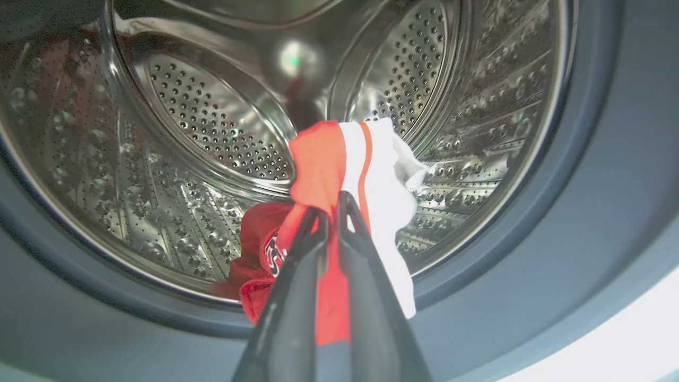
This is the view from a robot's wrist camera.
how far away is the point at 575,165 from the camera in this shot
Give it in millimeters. It's roughly 137 millimeters from the lens.
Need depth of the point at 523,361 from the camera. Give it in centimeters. That's 14.8 centimeters.
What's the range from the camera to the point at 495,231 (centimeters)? Roughly 19.6 centimeters from the viewpoint.
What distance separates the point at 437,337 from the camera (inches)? That's 7.4 inches.
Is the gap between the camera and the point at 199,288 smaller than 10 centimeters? no
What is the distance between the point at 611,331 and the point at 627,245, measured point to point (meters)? That's roughly 0.077 meters.
